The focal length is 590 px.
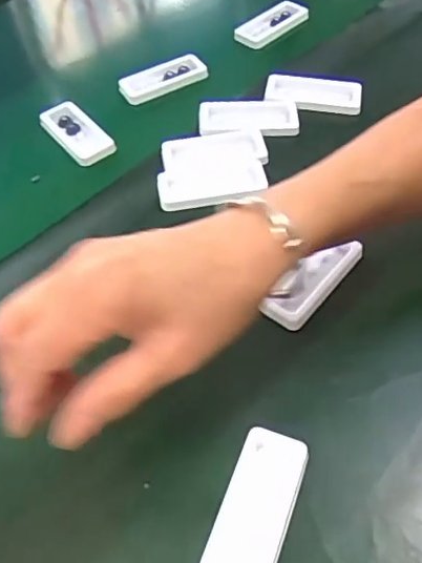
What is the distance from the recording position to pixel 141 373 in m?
0.248

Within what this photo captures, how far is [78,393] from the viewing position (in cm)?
24.9

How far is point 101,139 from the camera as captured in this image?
1.747 ft

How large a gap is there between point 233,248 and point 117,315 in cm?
5.8

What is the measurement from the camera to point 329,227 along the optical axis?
27.7 cm

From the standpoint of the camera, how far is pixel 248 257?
0.250m

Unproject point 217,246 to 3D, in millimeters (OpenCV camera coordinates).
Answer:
(3, -16, 252)

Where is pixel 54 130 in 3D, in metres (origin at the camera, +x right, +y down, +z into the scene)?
(-0.151, -0.146, 0.559)

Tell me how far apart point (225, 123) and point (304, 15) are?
0.731 feet

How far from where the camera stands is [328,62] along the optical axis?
0.667 meters

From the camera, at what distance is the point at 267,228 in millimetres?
259

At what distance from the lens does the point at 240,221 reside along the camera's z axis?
26.1 cm

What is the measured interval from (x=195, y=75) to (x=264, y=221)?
379 millimetres

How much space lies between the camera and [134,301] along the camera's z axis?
231 millimetres

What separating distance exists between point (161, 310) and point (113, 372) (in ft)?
0.117

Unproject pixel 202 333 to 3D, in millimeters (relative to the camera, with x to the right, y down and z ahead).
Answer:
(-4, 21, 246)

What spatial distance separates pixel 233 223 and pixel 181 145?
251mm

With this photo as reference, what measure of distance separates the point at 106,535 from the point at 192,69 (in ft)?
1.414
